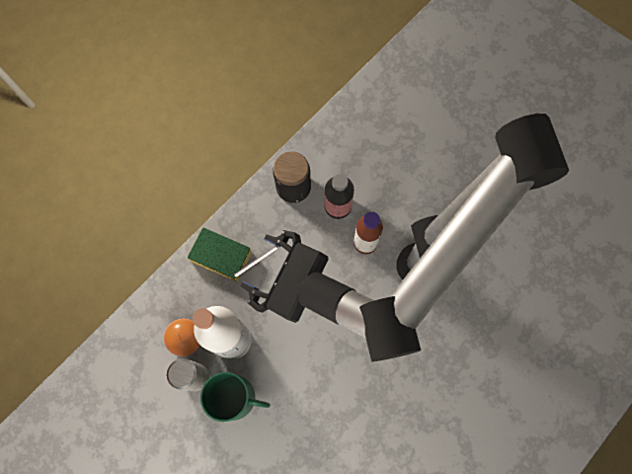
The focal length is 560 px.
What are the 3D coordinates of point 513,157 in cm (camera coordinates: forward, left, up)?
(66.2, -23.2, 9.3)

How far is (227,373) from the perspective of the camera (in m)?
1.014

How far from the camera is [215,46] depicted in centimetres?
224.1

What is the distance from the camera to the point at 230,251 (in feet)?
3.796

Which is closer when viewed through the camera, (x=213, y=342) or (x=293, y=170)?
(x=213, y=342)

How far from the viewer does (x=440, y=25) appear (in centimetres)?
134.8

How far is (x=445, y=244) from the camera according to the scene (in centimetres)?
68.6

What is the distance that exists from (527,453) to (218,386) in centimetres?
60.5

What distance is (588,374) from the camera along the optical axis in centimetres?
111.1

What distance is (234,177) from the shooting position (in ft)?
6.818

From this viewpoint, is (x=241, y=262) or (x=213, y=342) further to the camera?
(x=241, y=262)

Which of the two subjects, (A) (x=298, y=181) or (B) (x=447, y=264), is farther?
(A) (x=298, y=181)

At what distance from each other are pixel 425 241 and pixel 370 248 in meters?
0.193

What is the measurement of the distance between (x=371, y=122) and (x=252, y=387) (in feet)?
2.071

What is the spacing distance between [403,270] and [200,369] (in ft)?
1.443

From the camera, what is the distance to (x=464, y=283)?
116.6 centimetres

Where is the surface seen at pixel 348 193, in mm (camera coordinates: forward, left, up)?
(1107, -63, 86)
